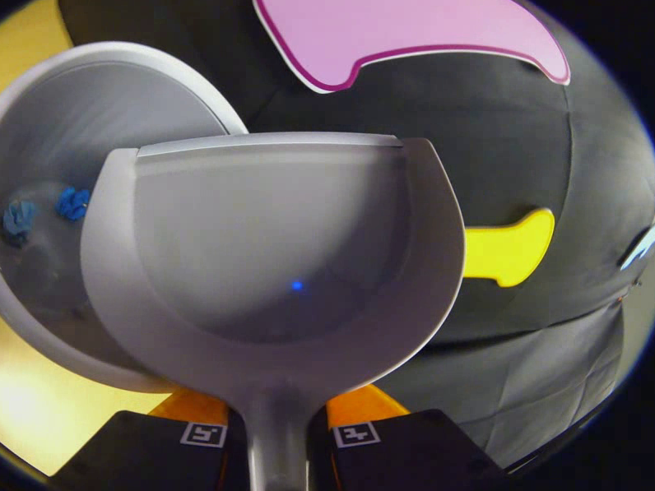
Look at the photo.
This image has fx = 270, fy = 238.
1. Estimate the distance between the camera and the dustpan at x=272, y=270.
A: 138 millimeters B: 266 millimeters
A
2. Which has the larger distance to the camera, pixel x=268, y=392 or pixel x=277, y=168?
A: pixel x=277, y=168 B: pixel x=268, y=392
A
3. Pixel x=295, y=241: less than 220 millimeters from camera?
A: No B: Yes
B
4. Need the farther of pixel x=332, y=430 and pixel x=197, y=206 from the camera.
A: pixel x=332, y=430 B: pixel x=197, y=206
B
